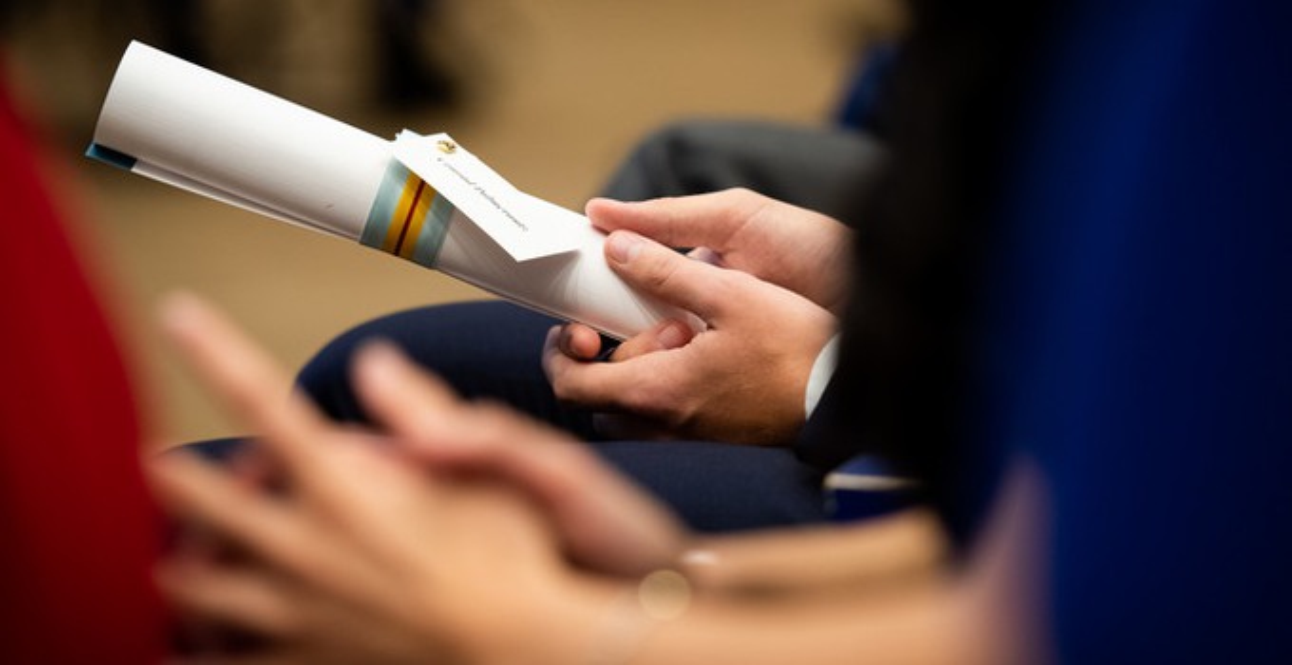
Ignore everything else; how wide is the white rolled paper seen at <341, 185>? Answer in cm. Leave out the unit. 4.9
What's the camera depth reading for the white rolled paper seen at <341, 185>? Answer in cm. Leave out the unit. 109.3
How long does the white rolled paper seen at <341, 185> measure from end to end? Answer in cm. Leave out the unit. 29.4
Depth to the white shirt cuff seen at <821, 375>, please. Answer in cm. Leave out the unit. 111.8
